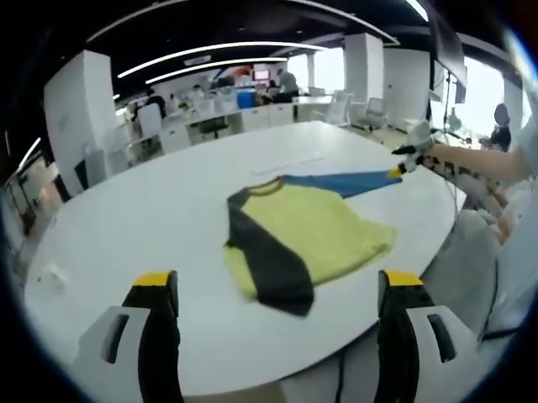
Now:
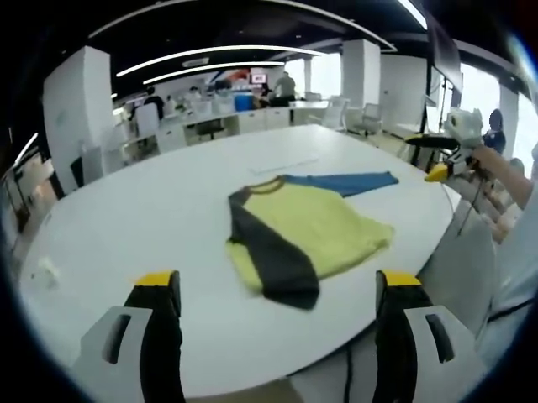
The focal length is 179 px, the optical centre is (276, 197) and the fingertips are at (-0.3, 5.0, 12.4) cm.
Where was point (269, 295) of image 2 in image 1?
[264, 301]
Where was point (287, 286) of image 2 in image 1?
[281, 292]
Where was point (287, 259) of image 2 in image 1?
[283, 265]
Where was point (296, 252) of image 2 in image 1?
[292, 257]
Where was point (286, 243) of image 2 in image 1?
[282, 248]
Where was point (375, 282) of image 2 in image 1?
[377, 282]
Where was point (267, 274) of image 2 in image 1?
[263, 280]
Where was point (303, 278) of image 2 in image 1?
[298, 284]
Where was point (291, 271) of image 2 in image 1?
[286, 277]
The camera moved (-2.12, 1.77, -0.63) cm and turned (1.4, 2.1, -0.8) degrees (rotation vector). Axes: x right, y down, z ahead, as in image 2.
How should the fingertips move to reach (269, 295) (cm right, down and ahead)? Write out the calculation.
Same point in image 1: (264, 301)
Lens distortion: too large to triangulate
Estimated depth: about 27.5 cm
Right of the camera: about -1.2 cm
Down from the camera: about 16.8 cm
From the fingertips = (right, down, depth) - fingertips = (-1.2, 16.8, 27.5) - (-0.3, 5.0, 12.4) = (-0.9, 11.8, 15.1) cm
Between the fingers? no
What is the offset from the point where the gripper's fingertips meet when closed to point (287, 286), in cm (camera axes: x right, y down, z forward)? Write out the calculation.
Same point in image 1: (281, 292)
Lens distortion: small
With the camera's turn undone = (281, 292) rotated by (-1.4, -2.1, 0.8) degrees = (273, 298)
Shift in x = 273 - 287 = -14 px
Pixels from centre = 273 - 276 = -3 px
Depth = (focal length * move right - pixels from centre * move ahead) / shift = (179 * (-2.12) - (-3) * (-0.63)) / (-14) = (-379.48 - 1.89) / (-14) = -381.37 / (-14) = 27.2 cm
Right of the camera: about 1.8 cm
Down from the camera: about 14.9 cm
From the fingertips = (right, down, depth) - fingertips = (1.8, 14.9, 27.2) - (-0.3, 5.0, 12.4) = (2.1, 9.9, 14.8) cm
Between the fingers? no
